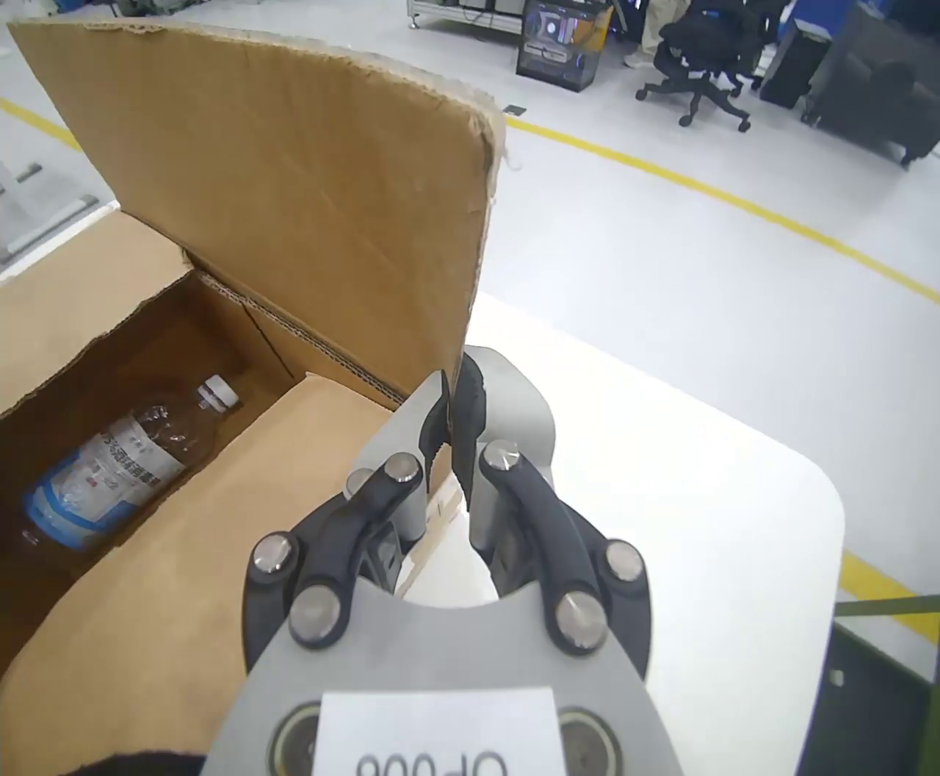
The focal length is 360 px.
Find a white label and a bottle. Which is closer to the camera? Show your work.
White label: pixel (485, 731), depth ~ 4.5 cm
Bottle: pixel (79, 502), depth ~ 23.7 cm
Comparison: 4.5 < 23.7
Closer to the camera: white label
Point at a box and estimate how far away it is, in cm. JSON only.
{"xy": [298, 230], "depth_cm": 11.7}
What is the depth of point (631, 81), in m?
2.157
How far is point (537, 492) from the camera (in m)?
0.073
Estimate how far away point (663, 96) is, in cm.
207.0
